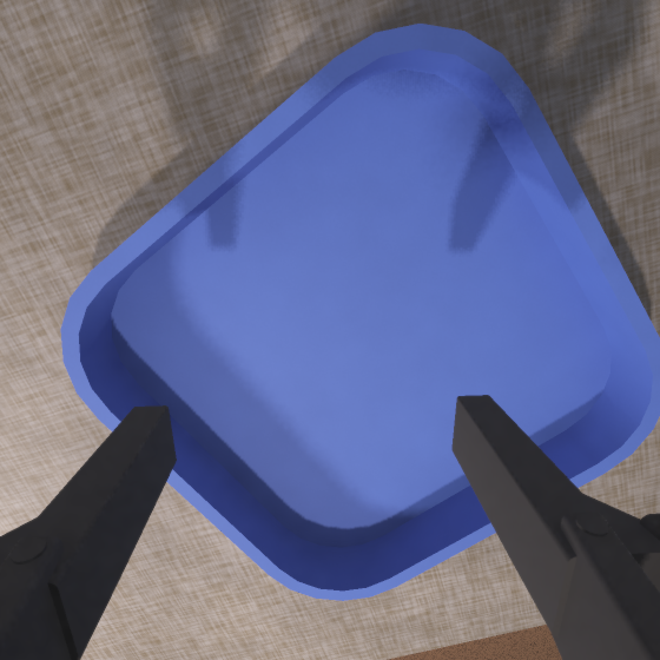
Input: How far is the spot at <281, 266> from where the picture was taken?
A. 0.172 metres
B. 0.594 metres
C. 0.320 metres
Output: A
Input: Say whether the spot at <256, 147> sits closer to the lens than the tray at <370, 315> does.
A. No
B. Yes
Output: B
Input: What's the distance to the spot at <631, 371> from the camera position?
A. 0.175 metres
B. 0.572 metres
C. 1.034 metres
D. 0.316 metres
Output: A
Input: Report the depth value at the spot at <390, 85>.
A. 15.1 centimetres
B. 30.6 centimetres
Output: A
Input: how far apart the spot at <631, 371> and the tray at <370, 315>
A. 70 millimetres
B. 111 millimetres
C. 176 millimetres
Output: B
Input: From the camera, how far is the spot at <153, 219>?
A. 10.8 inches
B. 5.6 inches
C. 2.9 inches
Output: B
